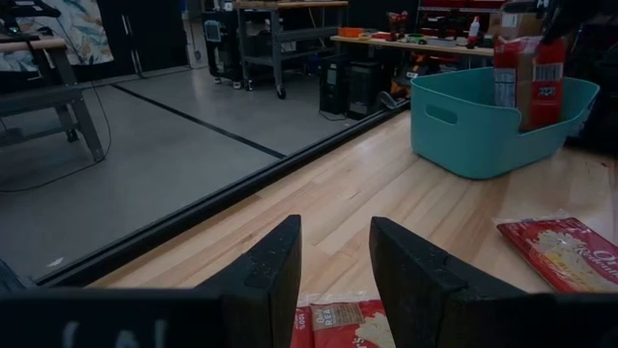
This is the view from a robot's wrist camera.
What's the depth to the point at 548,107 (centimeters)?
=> 49.8
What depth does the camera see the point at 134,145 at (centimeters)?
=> 252.6
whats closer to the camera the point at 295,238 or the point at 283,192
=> point at 295,238
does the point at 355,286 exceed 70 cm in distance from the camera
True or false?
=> false
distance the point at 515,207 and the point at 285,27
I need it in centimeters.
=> 390.6
